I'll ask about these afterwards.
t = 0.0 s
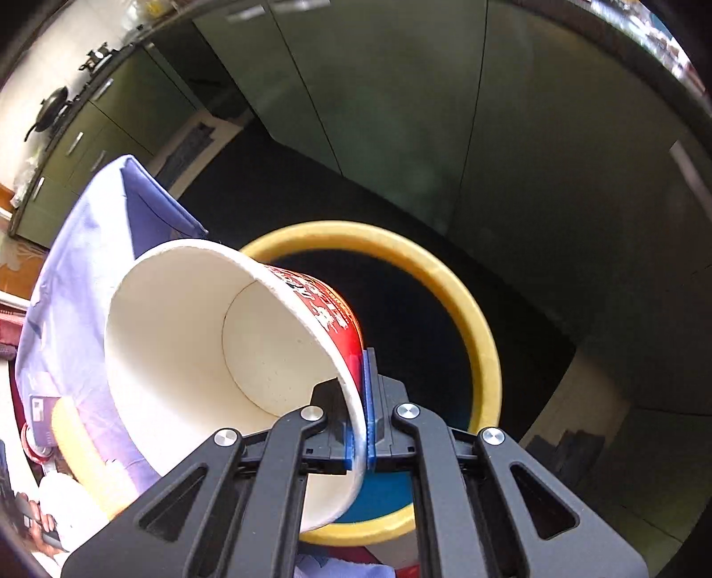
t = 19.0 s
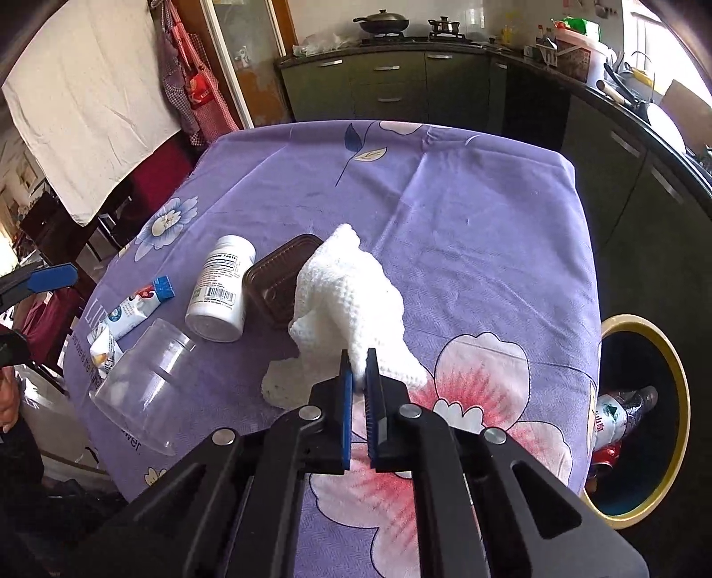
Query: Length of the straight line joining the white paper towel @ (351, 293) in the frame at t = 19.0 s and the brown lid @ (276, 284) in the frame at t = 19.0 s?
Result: approximately 8.9 cm
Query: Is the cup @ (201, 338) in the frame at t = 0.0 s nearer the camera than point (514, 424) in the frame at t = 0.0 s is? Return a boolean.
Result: true
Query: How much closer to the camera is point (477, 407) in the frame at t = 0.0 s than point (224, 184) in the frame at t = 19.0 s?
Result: 21.8 cm
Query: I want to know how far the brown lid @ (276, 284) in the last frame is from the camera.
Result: approximately 19.9 cm
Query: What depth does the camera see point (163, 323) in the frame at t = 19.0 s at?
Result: approximately 17.1 cm
